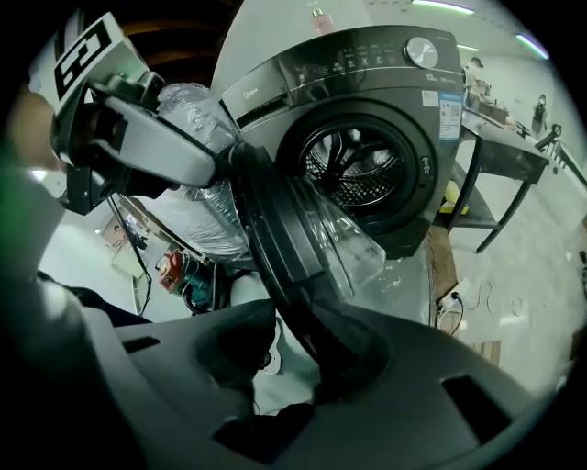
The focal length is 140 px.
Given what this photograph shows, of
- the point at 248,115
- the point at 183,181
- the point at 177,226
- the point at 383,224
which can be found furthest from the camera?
the point at 177,226

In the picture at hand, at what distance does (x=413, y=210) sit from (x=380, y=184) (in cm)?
20.0

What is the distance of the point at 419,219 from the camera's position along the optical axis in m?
0.39

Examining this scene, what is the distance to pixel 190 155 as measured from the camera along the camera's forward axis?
6.8 cm

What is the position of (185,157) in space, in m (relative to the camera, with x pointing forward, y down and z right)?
(0.067, -0.047, -0.067)

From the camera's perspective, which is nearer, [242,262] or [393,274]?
[393,274]

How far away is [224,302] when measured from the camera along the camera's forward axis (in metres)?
0.82

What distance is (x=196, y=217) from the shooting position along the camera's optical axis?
564mm

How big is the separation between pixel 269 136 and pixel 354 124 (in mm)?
225

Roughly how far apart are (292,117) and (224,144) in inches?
17.19

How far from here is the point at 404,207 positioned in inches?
14.78

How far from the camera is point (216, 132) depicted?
1.640 ft

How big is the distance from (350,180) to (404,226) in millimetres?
443

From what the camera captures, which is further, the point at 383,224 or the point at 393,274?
the point at 393,274

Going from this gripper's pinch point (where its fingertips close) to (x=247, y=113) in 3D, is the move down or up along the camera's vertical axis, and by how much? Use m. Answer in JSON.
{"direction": "up", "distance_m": 0.382}

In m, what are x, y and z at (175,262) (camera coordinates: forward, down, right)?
(0.706, 0.180, -0.735)

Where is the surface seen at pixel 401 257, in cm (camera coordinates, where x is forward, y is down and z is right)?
(58.4, 12.1, 54.6)

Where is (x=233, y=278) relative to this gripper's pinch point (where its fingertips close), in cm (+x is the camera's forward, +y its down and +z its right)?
(83.8, 28.0, -42.8)

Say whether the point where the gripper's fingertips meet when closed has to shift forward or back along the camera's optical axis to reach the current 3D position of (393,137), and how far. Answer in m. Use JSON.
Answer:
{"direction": "forward", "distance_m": 0.134}

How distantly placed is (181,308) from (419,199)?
1871 millimetres

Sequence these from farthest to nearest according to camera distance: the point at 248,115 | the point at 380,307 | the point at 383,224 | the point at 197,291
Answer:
the point at 197,291 > the point at 380,307 > the point at 383,224 > the point at 248,115

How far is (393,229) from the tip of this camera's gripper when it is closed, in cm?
53.7

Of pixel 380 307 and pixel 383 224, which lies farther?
pixel 380 307

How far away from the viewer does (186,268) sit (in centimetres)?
73.6

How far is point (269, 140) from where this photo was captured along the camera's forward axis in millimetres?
349

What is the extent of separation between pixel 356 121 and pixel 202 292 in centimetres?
120.2

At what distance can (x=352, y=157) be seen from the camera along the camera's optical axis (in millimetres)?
696
